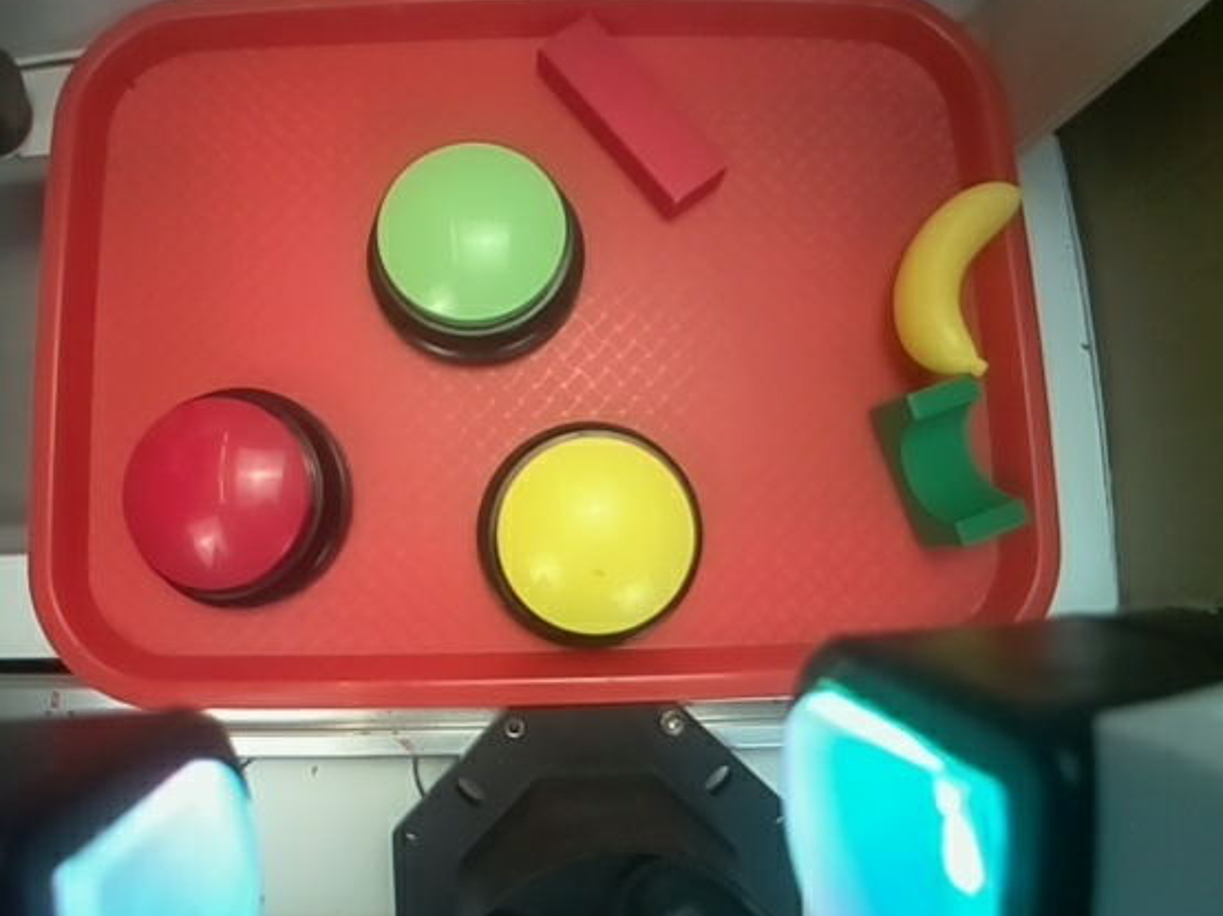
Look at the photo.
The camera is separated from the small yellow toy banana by 10.9 inches.
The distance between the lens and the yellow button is 10.0 inches.
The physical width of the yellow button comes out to 3.1 inches.
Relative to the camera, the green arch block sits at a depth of 11.1 inches.
